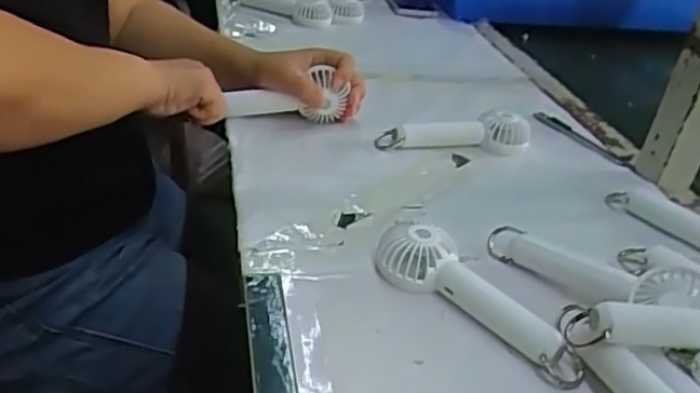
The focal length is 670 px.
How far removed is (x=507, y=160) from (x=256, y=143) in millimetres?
254

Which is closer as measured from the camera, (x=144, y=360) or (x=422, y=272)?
(x=422, y=272)

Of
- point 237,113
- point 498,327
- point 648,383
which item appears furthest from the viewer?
point 237,113

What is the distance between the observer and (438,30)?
1057mm

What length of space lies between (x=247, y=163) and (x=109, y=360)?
24.3 centimetres

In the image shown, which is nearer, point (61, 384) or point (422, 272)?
point (422, 272)

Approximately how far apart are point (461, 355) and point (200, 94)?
304 mm

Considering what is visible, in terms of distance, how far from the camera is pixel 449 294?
0.460 metres

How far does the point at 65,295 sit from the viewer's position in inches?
25.09

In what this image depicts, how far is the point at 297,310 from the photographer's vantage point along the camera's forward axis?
44.6 cm

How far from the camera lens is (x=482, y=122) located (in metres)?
0.692

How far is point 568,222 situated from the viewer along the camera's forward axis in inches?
23.56

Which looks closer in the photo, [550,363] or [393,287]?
[550,363]

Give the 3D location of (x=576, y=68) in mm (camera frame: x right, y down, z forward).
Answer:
(355, -201, 1047)

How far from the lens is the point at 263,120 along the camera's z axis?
0.682 m

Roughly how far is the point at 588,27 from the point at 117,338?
3.068 feet

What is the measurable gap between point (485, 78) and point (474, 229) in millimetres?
376

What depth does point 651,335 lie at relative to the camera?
1.362 ft

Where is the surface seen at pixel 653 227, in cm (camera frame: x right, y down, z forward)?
(27.2, 2.8, 59.9)

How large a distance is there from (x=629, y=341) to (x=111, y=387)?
0.490 metres

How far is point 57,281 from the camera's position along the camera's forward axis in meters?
0.635

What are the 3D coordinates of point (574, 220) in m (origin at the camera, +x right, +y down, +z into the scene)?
(0.202, 0.022, 0.600)

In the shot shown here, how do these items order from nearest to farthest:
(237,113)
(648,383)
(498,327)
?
1. (648,383)
2. (498,327)
3. (237,113)
